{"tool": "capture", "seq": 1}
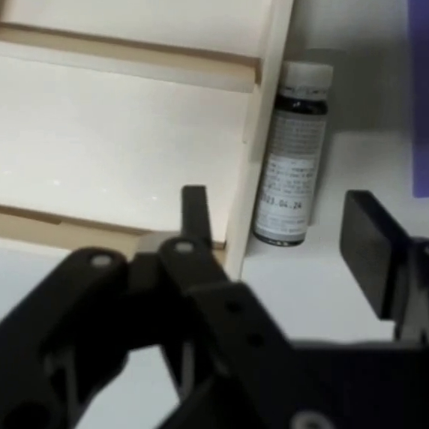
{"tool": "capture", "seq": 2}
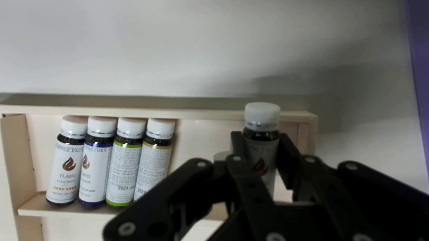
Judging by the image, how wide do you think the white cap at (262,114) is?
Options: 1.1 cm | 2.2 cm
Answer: 2.2 cm
